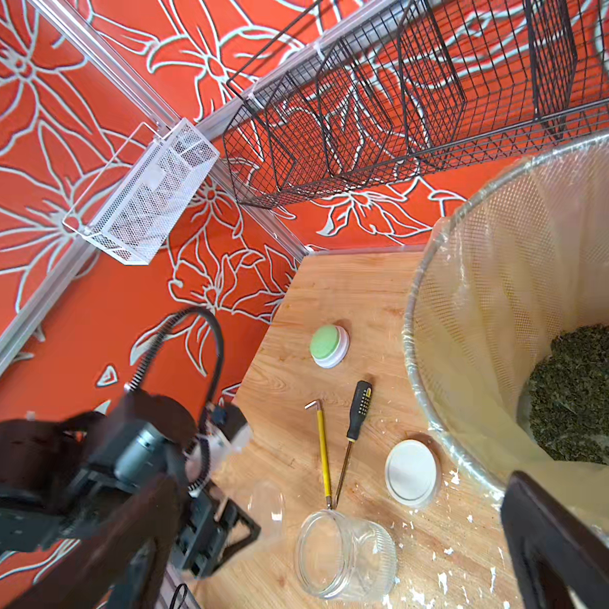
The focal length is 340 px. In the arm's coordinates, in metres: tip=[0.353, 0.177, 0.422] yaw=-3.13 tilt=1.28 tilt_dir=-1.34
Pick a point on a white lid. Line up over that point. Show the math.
White lid: at (410, 464)
Where the gripper would land: (582, 597)
Offset right in the image ≈ -0.158 m
Offset up in the image ≈ 0.140 m
Image right, in the arm's axes = (cos(yaw), sin(yaw)) = (cos(-3.13), sin(-3.13)) = (-1.000, -0.012)
Image up, in the arm's axes = (-sin(yaw), cos(yaw)) = (0.012, -1.000)
Move = offset right × image right + offset up × image up = -0.158 × (-1.000, -0.012) + 0.140 × (0.012, -1.000) = (0.160, -0.138) m
Target = tip + move = (0.353, 0.177) + (0.160, -0.138) = (0.513, 0.039) m
Distance to move = √(0.160² + (-0.138)²) = 0.211 m
Already lined up (within 0.02 m)? 0.211 ≥ 0.02, so no
